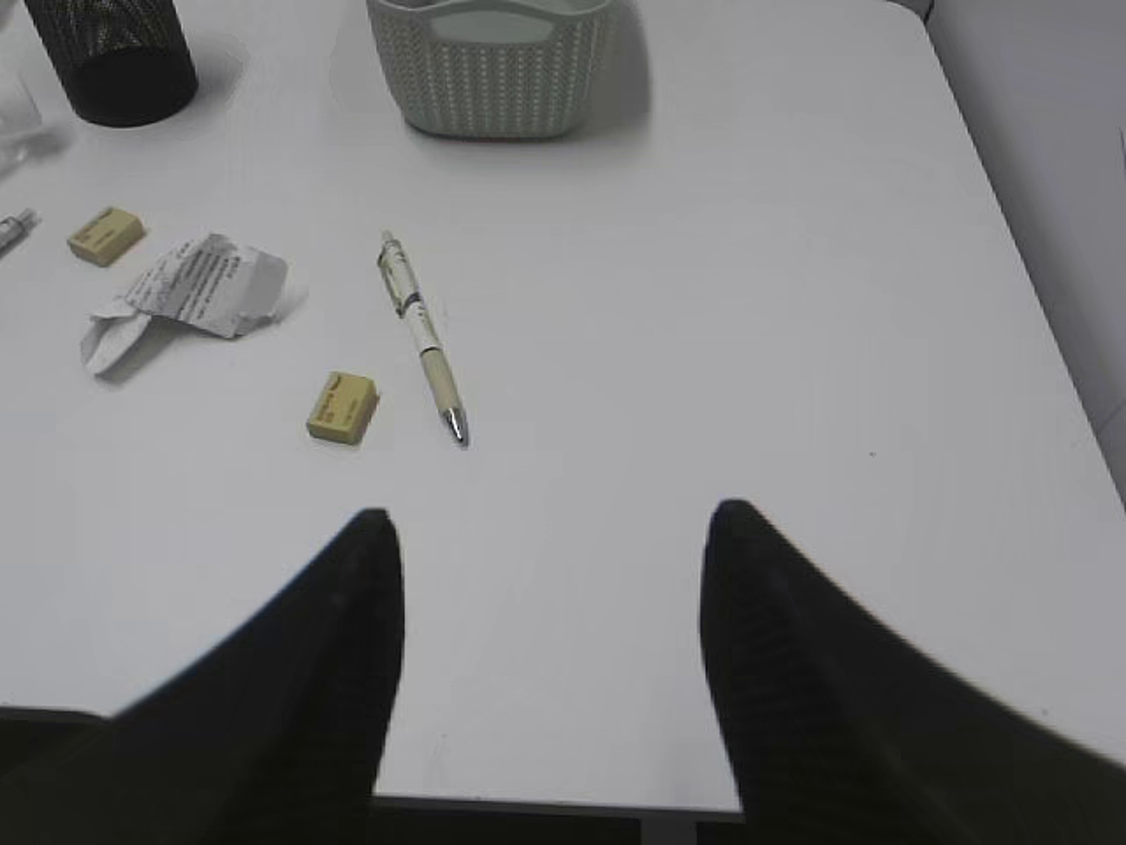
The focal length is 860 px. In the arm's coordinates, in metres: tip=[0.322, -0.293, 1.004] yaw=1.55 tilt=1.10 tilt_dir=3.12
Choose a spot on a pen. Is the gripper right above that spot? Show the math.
Pen: at (423, 333)
Where the gripper would land: below the image
Offset right in the image ≈ -0.060 m
Offset up in the image ≈ 0.238 m
Image right, in the arm's axes = (cos(yaw), sin(yaw)) = (cos(1.55), sin(1.55)) = (0.021, 1.000)
Image up, in the arm's axes = (-sin(yaw), cos(yaw)) = (-1.000, 0.021)
Move = offset right × image right + offset up × image up = -0.060 × (0.021, 1.000) + 0.238 × (-1.000, 0.021) = (-0.239, -0.055) m
New position = tip + move = (0.322, -0.293) + (-0.239, -0.055) = (0.083, -0.348) m
Length of the move = √((-0.239)² + (-0.055)²) = 0.245 m
Lined up (within 0.02 m)? 0.245 ≥ 0.02, so no
